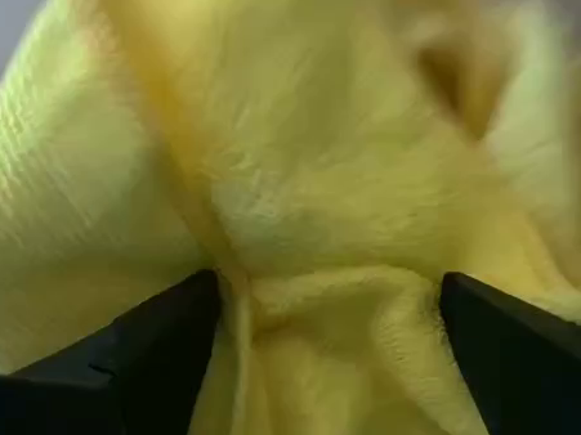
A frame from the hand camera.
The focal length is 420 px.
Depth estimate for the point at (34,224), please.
About 0.093 m
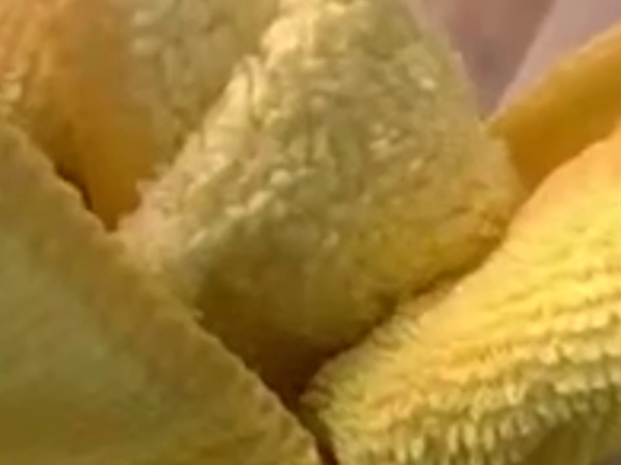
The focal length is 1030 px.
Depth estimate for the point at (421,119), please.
About 0.092 m
